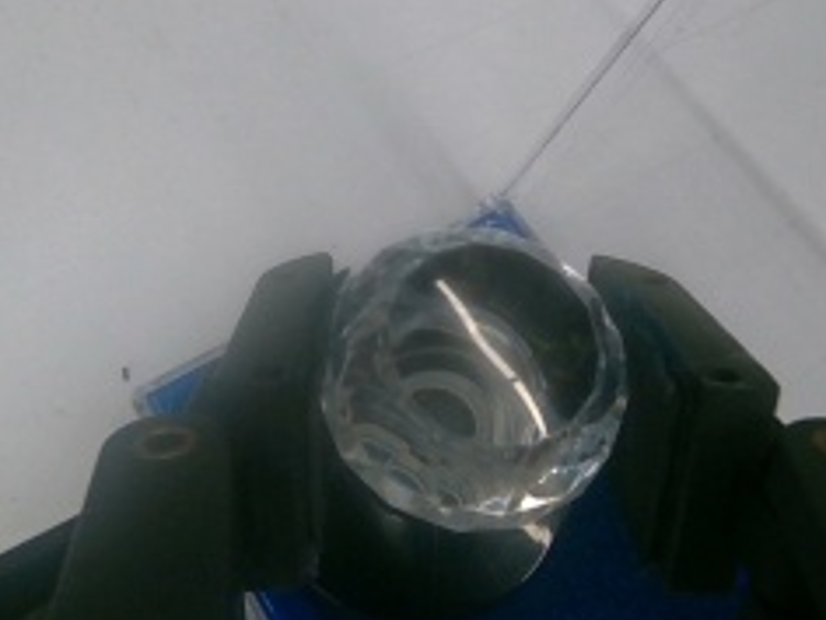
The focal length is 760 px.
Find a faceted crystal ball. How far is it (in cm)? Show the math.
Pixel: (474, 387)
Edges: (331, 358), (625, 404)
Size in the image = √((625 - 331)² + (404 - 358)²) = 298 px
Real size ≈ 3.5 cm
Depth = focal length · real size / size in the image = 760 · 3.5 / 298 = 8.9 cm
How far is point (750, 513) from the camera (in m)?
0.078
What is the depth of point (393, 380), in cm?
8.9
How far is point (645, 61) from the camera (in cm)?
21.0
